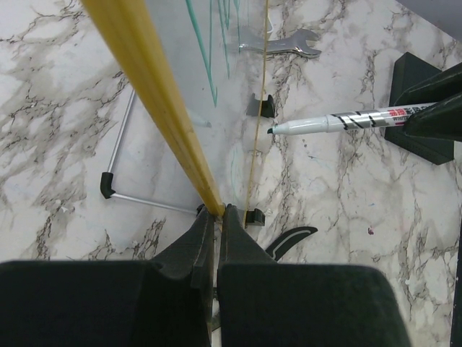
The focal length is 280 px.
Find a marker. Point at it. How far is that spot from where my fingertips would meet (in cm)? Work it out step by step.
Where the fingertips would meet: at (220, 213), depth ≈ 14.9 cm
Marker: at (395, 116), depth ≈ 14.7 cm
Ahead = object depth - fingertip depth = 14.7 - 14.9 = -0.2 cm
Right of the fingertips ≈ 9.2 cm
Down from the fingertips ≈ -5.1 cm
Distance = √(ahead² + right² + down²) = √((-0.2)² + 9.2² + (-5.1)²) = 10.5 cm
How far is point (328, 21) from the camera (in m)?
0.458
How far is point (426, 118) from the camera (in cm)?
14.1
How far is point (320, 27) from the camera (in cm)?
44.9
